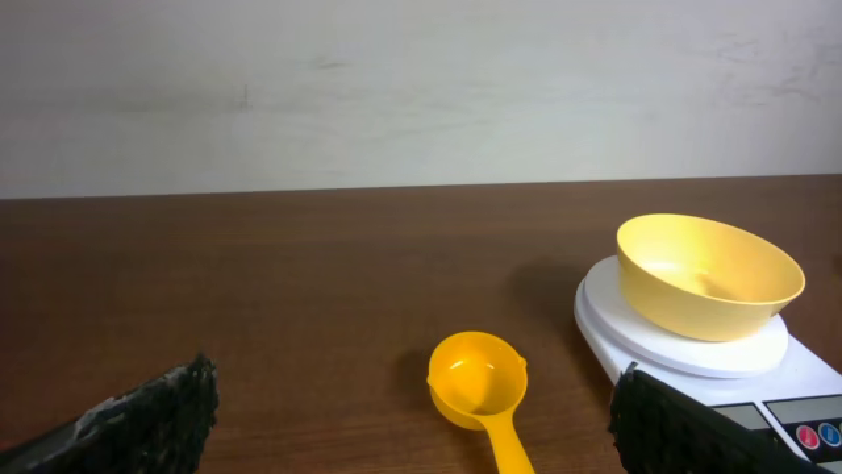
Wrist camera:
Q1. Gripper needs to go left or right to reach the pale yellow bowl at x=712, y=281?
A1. Right.

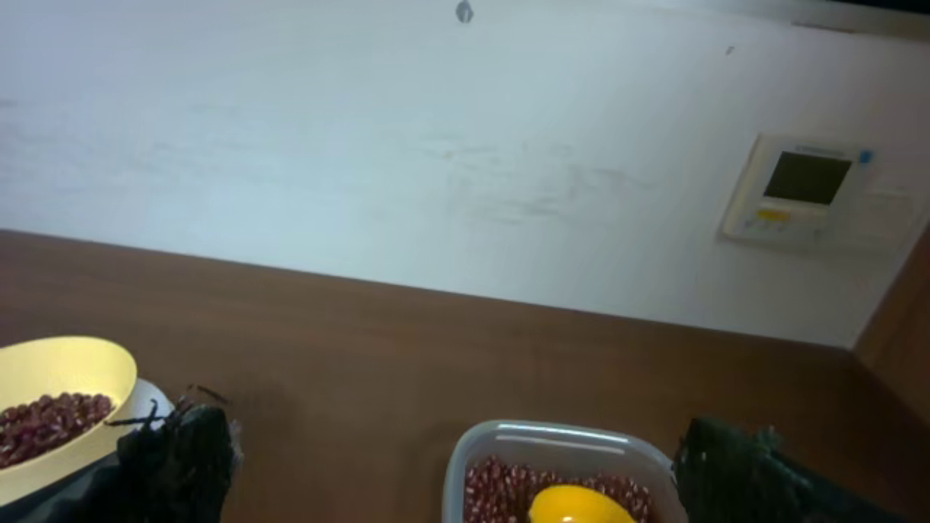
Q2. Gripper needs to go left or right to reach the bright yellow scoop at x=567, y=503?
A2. Right.

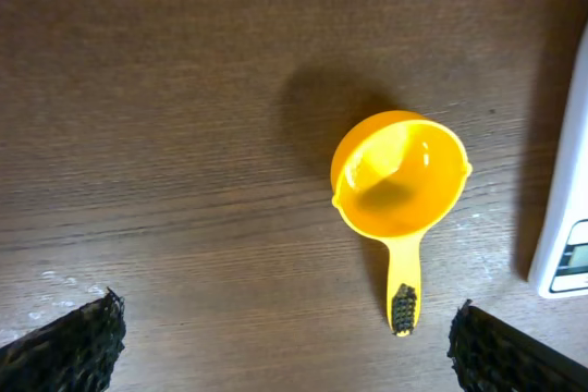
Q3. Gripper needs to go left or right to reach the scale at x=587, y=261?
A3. Right.

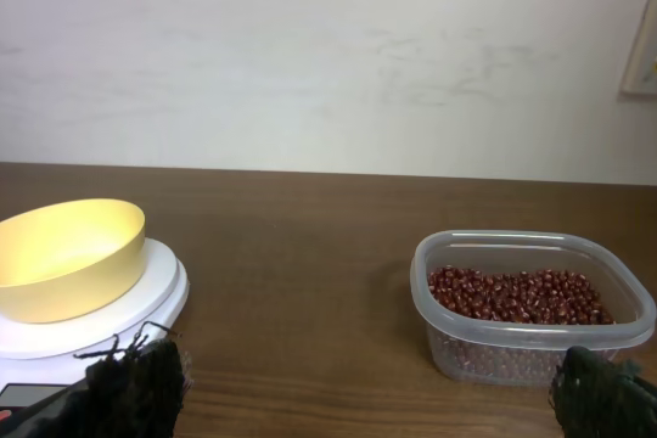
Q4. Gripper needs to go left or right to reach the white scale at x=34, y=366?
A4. Left.

